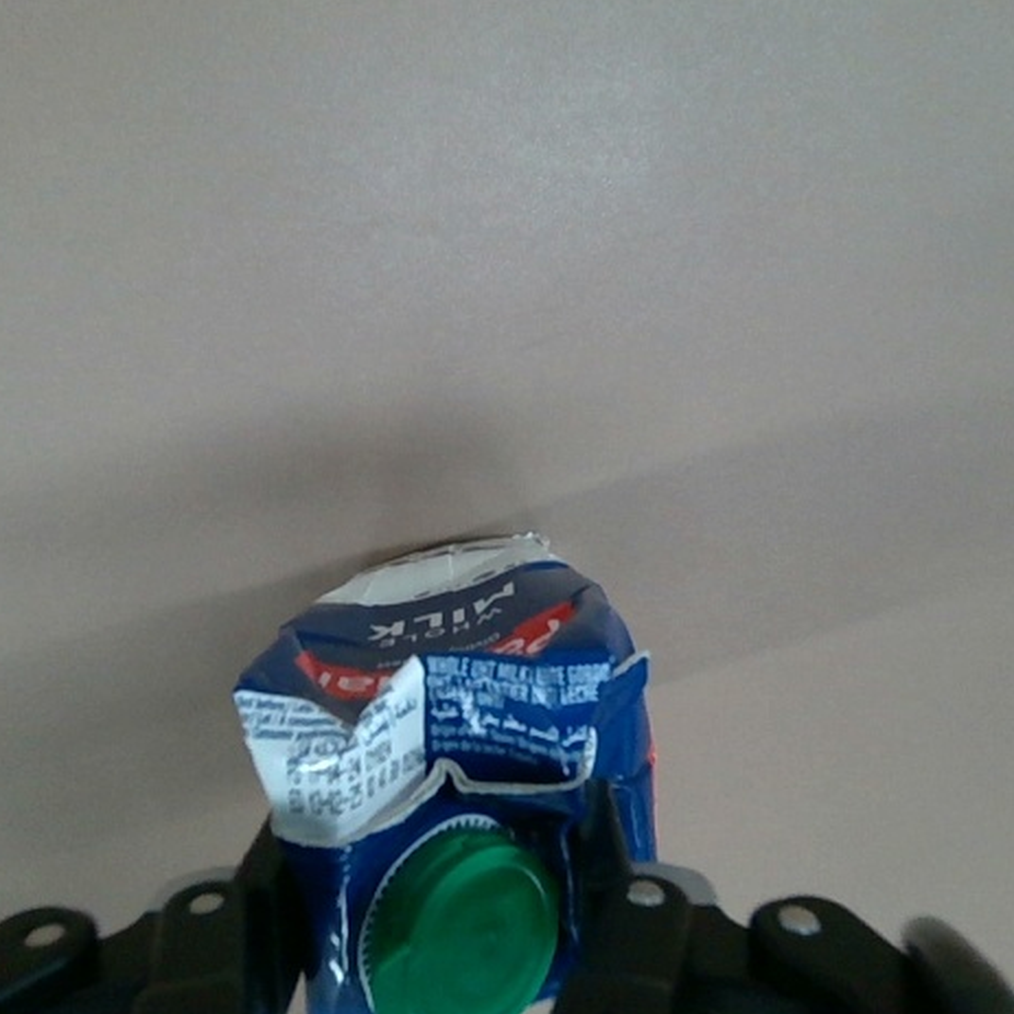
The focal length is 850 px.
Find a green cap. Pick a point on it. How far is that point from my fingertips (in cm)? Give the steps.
Where the fingertips would meet: at (446, 820), depth: about 16.4 cm
Green cap: at (465, 918), depth: about 12.4 cm
Ahead = object depth - fingertip depth = 12.4 - 16.4 = -4.0 cm
Right of the fingertips: about 0.5 cm
Down from the fingertips: about 0.0 cm
Distance = sqrt(ahead^2 + right^2 + down^2) = sqrt((-4.0)^2 + 0.5^2 + 0.0^2) = 4.0 cm
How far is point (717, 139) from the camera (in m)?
0.280
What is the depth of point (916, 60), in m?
0.280
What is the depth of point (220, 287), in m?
0.277
